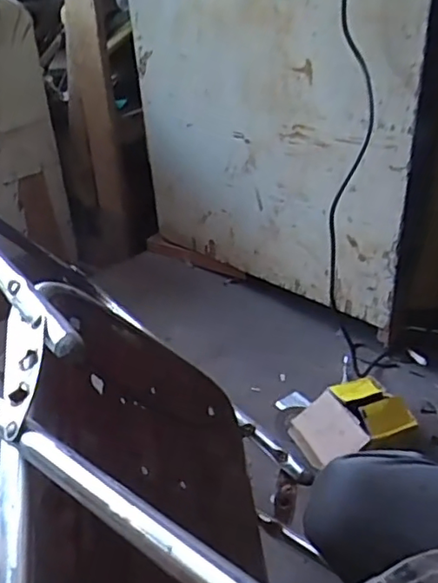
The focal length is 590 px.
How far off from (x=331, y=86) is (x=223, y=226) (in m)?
0.379

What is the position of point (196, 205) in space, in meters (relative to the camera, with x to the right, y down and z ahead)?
(-0.050, -0.177, 1.232)

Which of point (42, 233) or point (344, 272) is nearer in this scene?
point (344, 272)

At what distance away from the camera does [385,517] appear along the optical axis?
500 millimetres

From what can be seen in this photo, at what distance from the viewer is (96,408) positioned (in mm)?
507

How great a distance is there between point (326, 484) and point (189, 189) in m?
0.804

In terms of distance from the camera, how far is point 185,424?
2.085 feet

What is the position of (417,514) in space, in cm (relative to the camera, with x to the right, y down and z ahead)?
(16.2, 18.5, 49.8)

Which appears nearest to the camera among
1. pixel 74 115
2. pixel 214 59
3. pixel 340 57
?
pixel 340 57

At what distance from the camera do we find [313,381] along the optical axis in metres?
1.026

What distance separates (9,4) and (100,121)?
28.7 cm

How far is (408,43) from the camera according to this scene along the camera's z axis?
0.819 metres

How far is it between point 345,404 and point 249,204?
1.388 ft

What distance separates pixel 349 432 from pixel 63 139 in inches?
40.30

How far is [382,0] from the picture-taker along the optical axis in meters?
0.822

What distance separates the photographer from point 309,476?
69.4 cm

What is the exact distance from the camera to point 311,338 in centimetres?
111.9

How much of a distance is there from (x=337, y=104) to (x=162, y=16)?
379mm

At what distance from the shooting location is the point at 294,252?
3.618 feet

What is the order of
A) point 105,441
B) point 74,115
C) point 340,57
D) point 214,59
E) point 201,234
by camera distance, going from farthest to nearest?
point 74,115 > point 201,234 > point 214,59 > point 340,57 > point 105,441

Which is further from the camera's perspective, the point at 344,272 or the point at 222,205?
the point at 222,205

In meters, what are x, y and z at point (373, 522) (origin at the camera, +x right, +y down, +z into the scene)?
(0.128, 0.195, 0.502)

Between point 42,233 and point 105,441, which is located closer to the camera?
point 105,441
